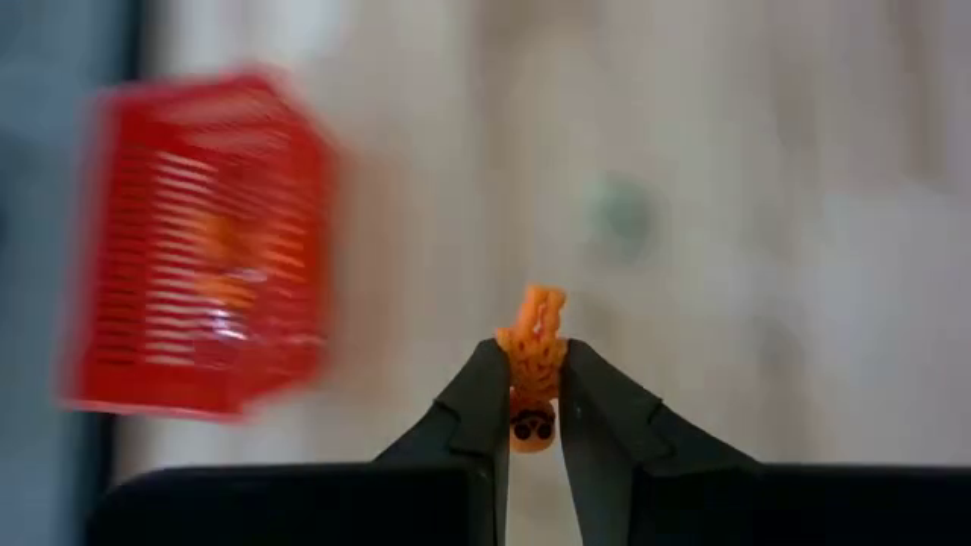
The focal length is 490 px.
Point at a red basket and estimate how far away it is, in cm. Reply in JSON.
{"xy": [204, 317], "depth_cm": 26.9}
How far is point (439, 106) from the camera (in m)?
0.243
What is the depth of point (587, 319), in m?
0.208
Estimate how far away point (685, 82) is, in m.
0.206
